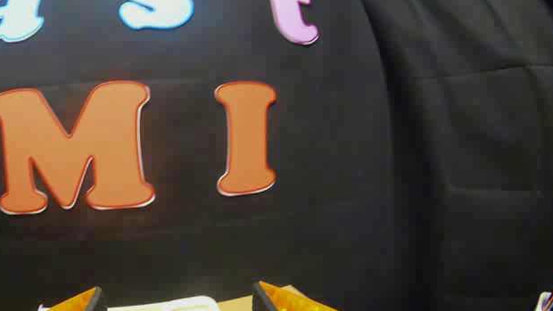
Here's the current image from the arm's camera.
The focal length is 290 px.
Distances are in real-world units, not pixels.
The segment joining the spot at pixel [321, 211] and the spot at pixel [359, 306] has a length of 536 millimeters.
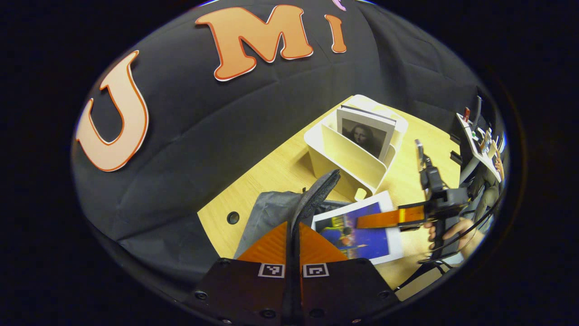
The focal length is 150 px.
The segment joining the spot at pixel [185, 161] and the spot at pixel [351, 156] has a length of 488 millimeters.
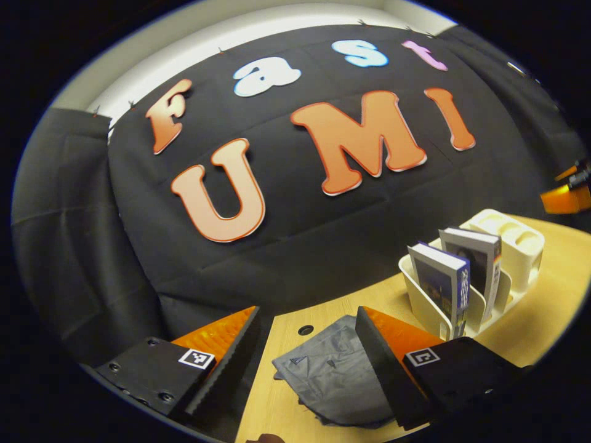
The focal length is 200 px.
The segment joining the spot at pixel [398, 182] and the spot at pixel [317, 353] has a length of 600 millimeters.
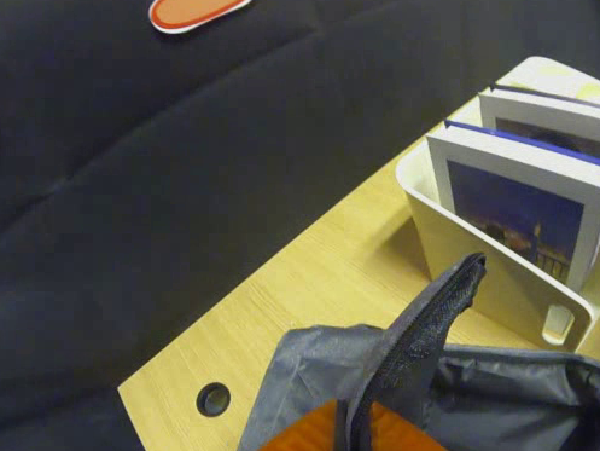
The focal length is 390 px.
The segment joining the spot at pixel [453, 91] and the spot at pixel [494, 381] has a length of 601 millimeters.
